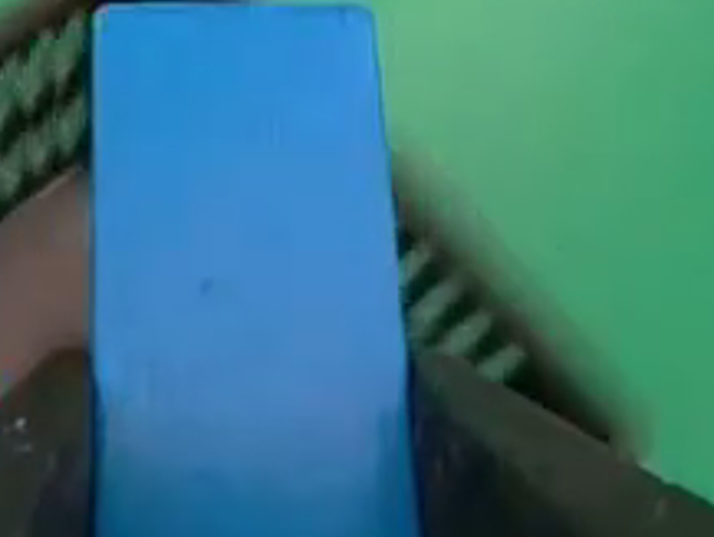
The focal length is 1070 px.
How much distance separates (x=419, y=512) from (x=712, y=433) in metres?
0.164

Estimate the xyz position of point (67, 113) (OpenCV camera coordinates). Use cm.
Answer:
(-5.3, -2.8, 18.9)

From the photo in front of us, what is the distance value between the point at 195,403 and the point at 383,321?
2.0 cm

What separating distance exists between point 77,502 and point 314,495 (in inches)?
0.98

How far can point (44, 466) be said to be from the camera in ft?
0.243

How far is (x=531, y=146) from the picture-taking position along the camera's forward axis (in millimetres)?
250

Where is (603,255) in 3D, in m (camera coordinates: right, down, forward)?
(0.052, -0.003, 0.248)

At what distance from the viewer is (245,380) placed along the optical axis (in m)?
0.103

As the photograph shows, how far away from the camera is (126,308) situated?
0.103 m

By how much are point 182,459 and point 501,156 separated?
160 millimetres

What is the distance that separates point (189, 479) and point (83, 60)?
0.103m

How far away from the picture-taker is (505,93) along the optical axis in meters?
0.251

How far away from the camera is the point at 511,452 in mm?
83

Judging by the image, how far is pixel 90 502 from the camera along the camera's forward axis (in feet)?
0.298

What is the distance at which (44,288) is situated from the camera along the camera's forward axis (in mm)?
202

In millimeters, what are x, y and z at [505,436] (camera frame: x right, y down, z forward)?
(11, 13, 86)

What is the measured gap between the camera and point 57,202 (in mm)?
207
